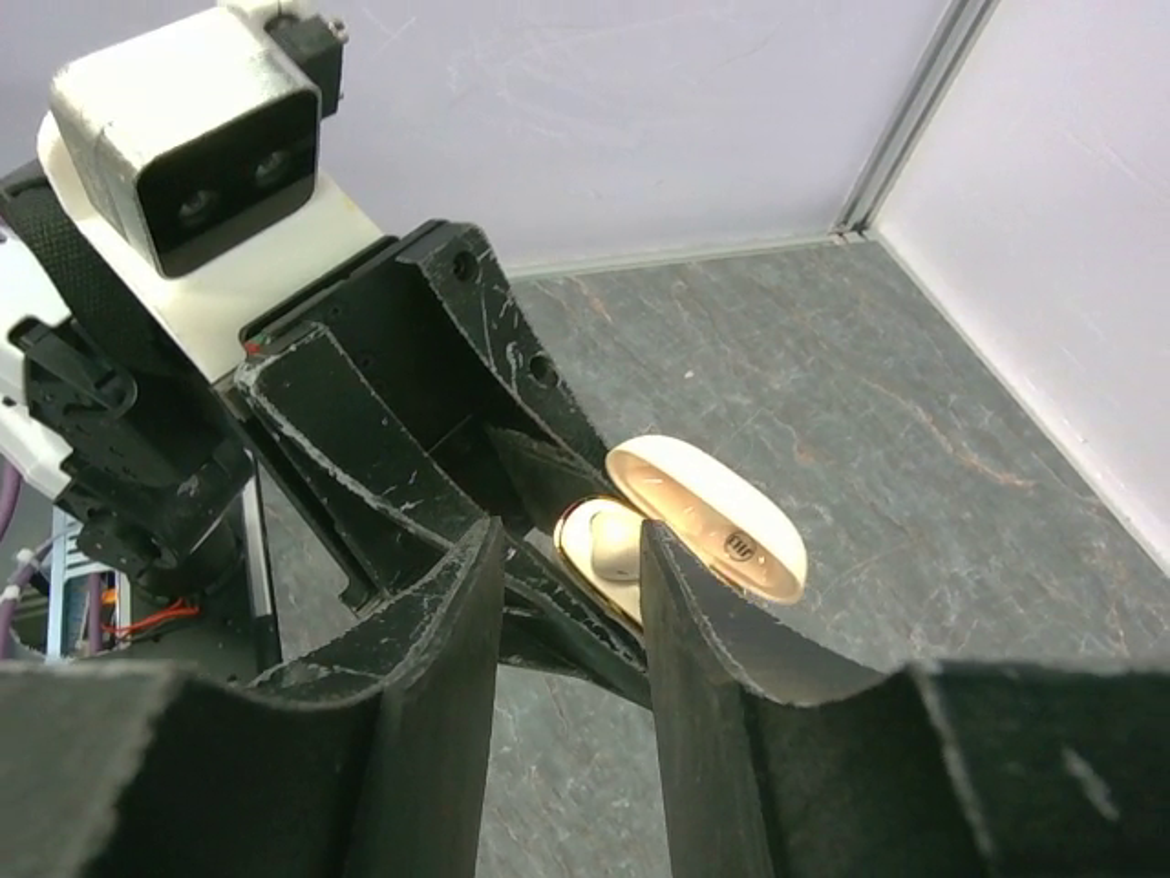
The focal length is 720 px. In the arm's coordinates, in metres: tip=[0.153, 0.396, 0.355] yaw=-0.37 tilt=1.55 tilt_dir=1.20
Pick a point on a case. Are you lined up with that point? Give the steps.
Case: at (591, 569)
Spot straight below the gripper: (556, 595)
Gap right in the image ≈ 0.007 m
Gap up in the image ≈ 0.004 m
Image right, in the arm's axes = (cos(yaw), sin(yaw)) = (cos(-0.37), sin(-0.37)) = (0.932, -0.362)
Image up, in the arm's axes = (-sin(yaw), cos(yaw)) = (0.362, 0.932)
Move = gap right × image right + gap up × image up = 0.007 × (0.932, -0.362) + 0.004 × (0.362, 0.932) = (0.008, 0.001) m
New position = tip + move = (0.153, 0.396) + (0.008, 0.001) = (0.161, 0.397) m
Distance to move = √(0.008² + 0.001²) = 0.008 m
Lined up (within 0.02 m)? 0.008 < 0.02, so yes
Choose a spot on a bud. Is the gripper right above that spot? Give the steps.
Bud: at (613, 542)
Spot straight below the gripper: (556, 595)
Gap right in the image ≈ 0.011 m
Gap up in the image ≈ 0.007 m
Image right, in the arm's axes = (cos(yaw), sin(yaw)) = (cos(-0.37), sin(-0.37)) = (0.932, -0.362)
Image up, in the arm's axes = (-sin(yaw), cos(yaw)) = (0.362, 0.932)
Move = gap right × image right + gap up × image up = 0.011 × (0.932, -0.362) + 0.007 × (0.362, 0.932) = (0.013, 0.003) m
New position = tip + move = (0.153, 0.396) + (0.013, 0.003) = (0.166, 0.399) m
Distance to move = √(0.013² + 0.003²) = 0.013 m
Lined up (within 0.02 m)? 0.013 < 0.02, so yes
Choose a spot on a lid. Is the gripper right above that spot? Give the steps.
Lid: at (717, 520)
Spot straight below the gripper: (556, 595)
Gap right in the image ≈ 0.033 m
Gap up in the image ≈ 0.011 m
Image right, in the arm's axes = (cos(yaw), sin(yaw)) = (cos(-0.37), sin(-0.37)) = (0.932, -0.362)
Image up, in the arm's axes = (-sin(yaw), cos(yaw)) = (0.362, 0.932)
Move = gap right × image right + gap up × image up = 0.033 × (0.932, -0.362) + 0.011 × (0.362, 0.932) = (0.035, -0.002) m
New position = tip + move = (0.153, 0.396) + (0.035, -0.002) = (0.188, 0.394) m
Distance to move = √(0.035² + (-0.002)²) = 0.035 m
Lined up (within 0.02 m)? 0.035 ≥ 0.02, so no
